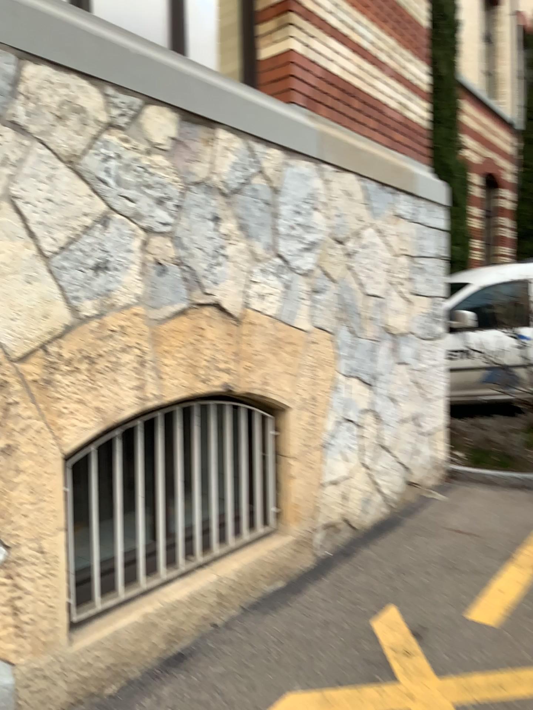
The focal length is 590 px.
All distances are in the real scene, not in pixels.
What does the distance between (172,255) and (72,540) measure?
1.13m

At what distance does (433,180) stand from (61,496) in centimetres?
347

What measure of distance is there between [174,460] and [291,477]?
2.44 ft

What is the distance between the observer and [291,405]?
2990 millimetres

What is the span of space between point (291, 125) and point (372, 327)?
132 cm

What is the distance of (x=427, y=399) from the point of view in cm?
425

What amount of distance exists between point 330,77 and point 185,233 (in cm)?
165

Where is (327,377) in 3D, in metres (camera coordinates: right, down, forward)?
(0.34, 0.16, 3.18)

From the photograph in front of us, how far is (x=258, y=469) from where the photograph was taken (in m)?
3.12

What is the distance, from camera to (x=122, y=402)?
85.4 inches

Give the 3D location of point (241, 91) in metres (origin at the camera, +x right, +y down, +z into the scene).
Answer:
(-0.11, -1.19, 2.74)

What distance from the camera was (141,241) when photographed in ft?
7.34

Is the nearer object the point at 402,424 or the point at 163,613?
the point at 163,613

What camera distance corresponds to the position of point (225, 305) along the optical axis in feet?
8.52

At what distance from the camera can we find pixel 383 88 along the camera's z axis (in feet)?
12.7

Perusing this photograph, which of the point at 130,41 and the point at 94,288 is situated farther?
the point at 130,41

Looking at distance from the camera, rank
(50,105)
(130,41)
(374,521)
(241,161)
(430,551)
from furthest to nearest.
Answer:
(374,521) → (430,551) → (241,161) → (130,41) → (50,105)

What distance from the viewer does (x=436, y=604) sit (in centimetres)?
280

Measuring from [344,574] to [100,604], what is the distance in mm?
1420

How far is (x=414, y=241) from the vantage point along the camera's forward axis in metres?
4.04

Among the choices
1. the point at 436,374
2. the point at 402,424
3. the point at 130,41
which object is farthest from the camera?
the point at 436,374

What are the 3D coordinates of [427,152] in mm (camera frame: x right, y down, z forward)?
(1225, -1473, 4445)

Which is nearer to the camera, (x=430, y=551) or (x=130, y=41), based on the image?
(x=130, y=41)
